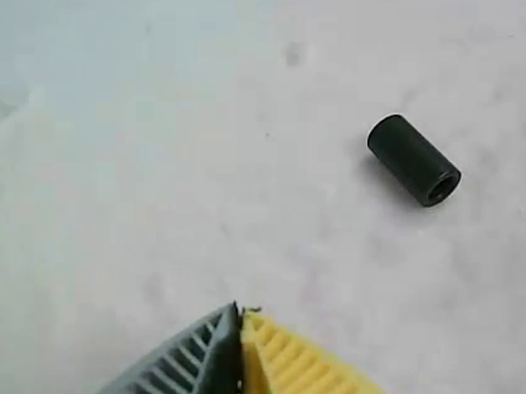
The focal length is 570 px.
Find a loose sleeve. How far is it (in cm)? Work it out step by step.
Location: (414, 159)
Endpoints: (376, 124), (447, 195)
Apparent span = √((447 - 376)² + (195 - 124)²) = 100 px
Physical span ≈ 3.7 cm
Distance from the camera = focal length · physical span / apparent span = 570 · 3.7 / 100 = 21.1 cm
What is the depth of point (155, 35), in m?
0.285
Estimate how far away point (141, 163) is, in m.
0.241
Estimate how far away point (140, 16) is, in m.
0.296
